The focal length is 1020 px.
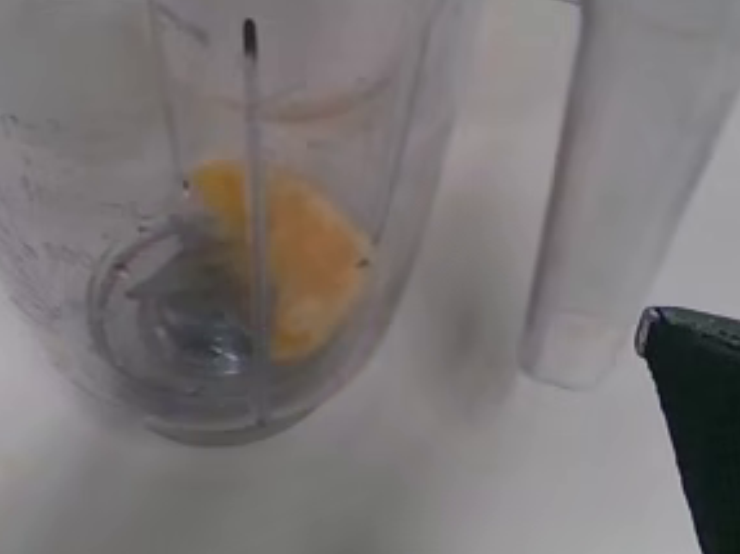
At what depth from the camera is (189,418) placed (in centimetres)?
25.8

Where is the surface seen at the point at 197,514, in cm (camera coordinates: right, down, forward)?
(-4.2, 5.8, 24.6)

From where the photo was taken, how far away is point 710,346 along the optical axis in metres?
0.095

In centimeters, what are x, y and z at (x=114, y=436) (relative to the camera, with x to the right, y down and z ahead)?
(-6.6, 4.2, 25.8)

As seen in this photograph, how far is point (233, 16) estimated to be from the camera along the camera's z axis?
0.137m

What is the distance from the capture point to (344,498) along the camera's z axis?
25.0 centimetres

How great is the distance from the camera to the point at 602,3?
0.151 m

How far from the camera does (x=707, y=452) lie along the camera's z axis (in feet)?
0.314

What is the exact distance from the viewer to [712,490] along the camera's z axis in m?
0.095

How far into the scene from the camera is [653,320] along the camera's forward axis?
10.6cm

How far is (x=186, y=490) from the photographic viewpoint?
25.0cm
